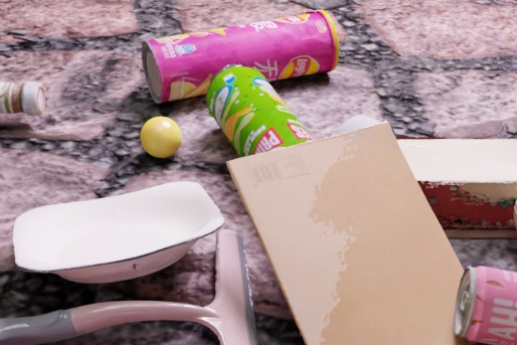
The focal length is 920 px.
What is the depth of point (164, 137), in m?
0.888
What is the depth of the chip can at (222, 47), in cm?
102.6
